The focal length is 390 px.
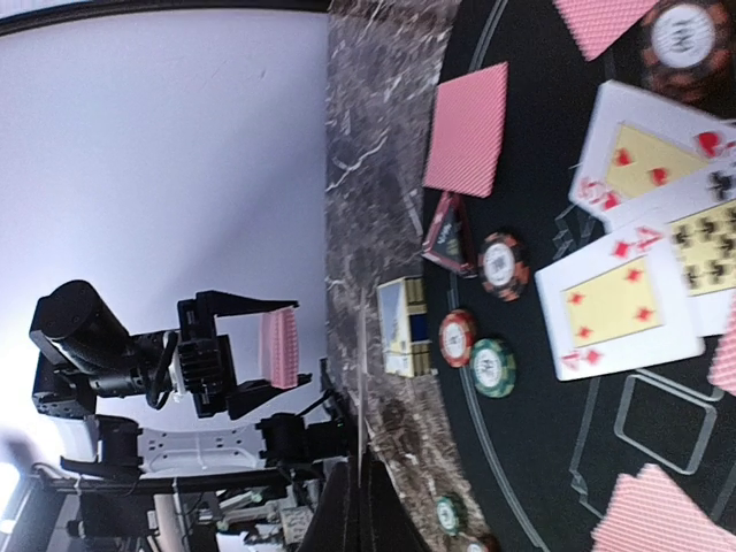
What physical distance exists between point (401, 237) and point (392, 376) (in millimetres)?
160

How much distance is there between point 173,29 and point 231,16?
0.11m

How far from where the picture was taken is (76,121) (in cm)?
55.9

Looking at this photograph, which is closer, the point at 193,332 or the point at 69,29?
the point at 193,332

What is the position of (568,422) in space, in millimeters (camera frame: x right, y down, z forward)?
(116, 80, 185)

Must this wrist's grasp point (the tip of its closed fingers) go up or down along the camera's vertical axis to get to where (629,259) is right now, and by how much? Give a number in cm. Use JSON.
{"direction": "up", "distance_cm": 6.0}

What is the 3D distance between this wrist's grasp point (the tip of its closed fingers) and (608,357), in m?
0.14

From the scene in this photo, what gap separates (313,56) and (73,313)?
0.62 metres

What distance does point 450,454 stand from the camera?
31.6cm

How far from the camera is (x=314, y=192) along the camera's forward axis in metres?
0.72

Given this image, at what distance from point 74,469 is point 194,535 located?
26.46 inches

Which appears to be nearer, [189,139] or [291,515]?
[189,139]

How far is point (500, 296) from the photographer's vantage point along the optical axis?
0.767ft

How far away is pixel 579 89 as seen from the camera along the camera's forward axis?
0.16m

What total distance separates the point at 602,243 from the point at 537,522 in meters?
0.18

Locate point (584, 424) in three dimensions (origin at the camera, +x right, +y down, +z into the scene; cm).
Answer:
(12.0, 7.8, 17.3)

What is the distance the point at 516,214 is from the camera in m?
0.22

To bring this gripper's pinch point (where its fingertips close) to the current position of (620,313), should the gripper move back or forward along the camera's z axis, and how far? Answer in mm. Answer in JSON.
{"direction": "forward", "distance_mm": 60}

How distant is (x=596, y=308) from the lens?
168 mm

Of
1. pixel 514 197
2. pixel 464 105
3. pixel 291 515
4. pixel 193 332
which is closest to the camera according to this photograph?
pixel 514 197

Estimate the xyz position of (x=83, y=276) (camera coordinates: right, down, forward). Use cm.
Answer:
(-51.7, 0.0, 62.1)

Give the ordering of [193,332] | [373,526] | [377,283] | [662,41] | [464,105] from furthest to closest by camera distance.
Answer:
[377,283], [193,332], [464,105], [662,41], [373,526]

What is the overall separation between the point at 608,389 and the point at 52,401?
1.392 feet

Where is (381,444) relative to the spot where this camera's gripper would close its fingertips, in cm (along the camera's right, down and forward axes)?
(3.1, 16.8, 39.1)

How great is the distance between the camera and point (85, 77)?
21.51 inches

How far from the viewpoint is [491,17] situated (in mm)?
214

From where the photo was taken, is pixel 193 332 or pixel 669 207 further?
pixel 193 332
